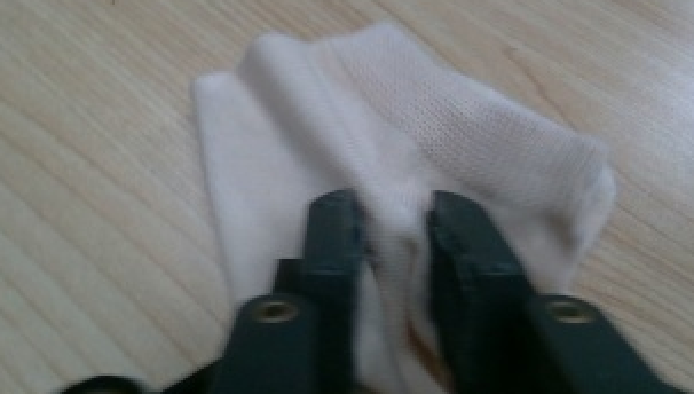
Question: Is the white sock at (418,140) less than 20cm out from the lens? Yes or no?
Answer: Yes.

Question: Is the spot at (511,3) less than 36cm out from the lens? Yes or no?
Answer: Yes.

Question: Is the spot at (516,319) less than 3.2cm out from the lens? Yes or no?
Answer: No.

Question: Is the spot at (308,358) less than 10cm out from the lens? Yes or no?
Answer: Yes.

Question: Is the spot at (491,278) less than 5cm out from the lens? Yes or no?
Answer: No.

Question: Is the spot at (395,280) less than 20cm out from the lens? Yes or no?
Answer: Yes.

